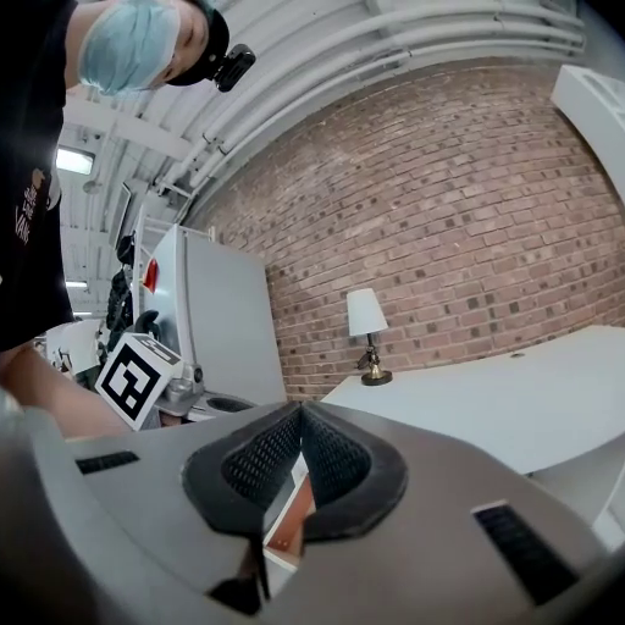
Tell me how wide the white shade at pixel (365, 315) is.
Approx. 5.1 inches.
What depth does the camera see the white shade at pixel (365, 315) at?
Approx. 27.6 inches.
